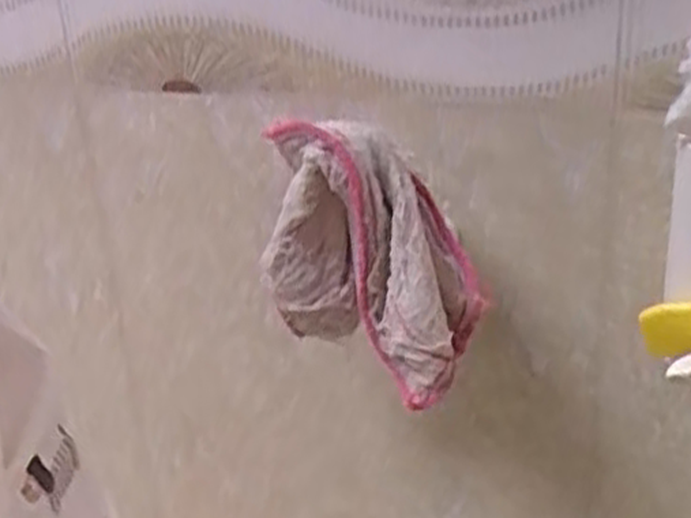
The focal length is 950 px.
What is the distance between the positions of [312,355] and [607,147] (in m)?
0.211

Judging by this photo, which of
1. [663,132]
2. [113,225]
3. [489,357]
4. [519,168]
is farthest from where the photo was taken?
[113,225]

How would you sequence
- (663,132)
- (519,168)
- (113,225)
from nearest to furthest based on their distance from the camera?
(663,132) → (519,168) → (113,225)

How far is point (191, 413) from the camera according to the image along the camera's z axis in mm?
611

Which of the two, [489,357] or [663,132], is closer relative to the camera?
[663,132]

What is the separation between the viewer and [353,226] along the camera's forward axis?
43.9 cm

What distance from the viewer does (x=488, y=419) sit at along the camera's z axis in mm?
536

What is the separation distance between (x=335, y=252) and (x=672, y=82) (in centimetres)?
17.1

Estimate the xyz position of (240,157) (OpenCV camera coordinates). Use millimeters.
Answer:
(-57, -55, 517)

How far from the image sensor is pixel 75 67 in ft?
1.752

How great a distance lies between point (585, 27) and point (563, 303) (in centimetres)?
14.0

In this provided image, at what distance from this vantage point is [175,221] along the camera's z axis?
56.0cm

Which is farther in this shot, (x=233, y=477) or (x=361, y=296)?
(x=233, y=477)

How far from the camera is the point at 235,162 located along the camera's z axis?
1.706ft

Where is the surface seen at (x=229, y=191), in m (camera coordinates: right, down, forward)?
(-0.065, -0.038, 0.532)

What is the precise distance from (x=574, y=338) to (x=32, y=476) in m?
0.309

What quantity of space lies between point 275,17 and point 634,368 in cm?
25.8

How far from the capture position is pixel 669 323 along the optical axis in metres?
0.419

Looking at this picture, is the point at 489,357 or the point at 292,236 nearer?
the point at 292,236

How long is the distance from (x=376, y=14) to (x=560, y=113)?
0.329ft

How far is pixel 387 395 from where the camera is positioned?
54.3 centimetres

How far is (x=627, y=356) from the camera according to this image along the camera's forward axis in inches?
19.21

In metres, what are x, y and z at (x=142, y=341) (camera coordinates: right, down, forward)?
(-0.129, 0.052, 0.603)
